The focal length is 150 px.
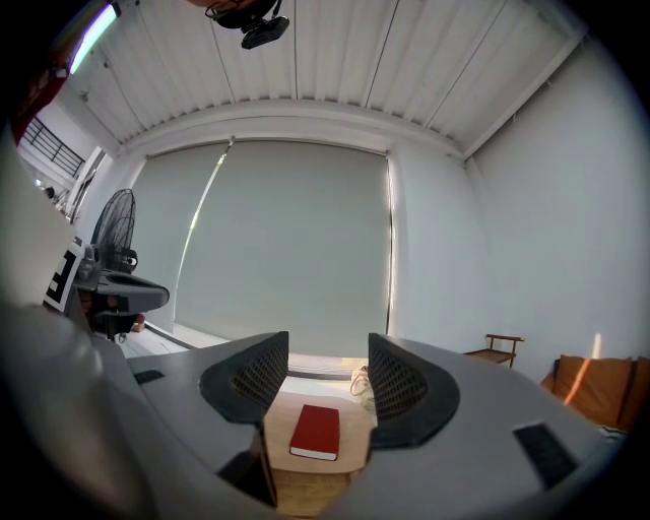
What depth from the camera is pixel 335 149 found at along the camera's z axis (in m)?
1.448

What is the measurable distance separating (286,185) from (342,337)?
1.345 m

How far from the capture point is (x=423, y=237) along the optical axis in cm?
106.3

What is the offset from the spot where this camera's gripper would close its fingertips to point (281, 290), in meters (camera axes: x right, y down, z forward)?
(-0.323, 0.202, 0.973)

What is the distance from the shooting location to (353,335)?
1054 mm

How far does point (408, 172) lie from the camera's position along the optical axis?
1.208 metres

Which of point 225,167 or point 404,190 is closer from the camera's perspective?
point 404,190

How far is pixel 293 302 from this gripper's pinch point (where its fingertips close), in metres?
1.031

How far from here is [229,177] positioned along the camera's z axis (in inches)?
49.84

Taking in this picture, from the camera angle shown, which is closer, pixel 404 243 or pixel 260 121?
pixel 404 243

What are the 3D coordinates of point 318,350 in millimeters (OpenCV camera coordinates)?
(-63, 685, 1005)

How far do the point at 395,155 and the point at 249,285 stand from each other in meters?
1.798

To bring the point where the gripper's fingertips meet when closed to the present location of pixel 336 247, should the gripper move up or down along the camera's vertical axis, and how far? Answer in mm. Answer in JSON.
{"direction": "up", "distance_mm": 121}

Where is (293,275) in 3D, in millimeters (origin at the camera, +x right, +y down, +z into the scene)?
(-252, 146, 1113)

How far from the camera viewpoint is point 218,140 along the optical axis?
1.361 metres

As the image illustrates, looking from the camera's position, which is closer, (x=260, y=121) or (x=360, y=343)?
(x=360, y=343)

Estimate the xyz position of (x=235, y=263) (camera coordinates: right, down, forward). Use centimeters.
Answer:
(-71.5, 5.9, 109.0)

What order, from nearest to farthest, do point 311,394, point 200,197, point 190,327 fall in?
point 311,394 → point 190,327 → point 200,197

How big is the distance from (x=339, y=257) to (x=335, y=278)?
0.168 m

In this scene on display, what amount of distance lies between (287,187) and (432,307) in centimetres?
151.3

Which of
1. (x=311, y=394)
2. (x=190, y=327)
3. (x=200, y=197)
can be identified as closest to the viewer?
(x=311, y=394)

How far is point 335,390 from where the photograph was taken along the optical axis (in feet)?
2.797

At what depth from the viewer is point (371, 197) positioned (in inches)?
52.71

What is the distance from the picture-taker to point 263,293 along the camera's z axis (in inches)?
41.82

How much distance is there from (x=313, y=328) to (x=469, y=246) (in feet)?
4.999

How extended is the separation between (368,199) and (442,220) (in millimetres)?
682

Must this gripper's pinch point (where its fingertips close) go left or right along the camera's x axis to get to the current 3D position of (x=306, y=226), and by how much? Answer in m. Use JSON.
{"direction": "left", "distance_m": 0.161}
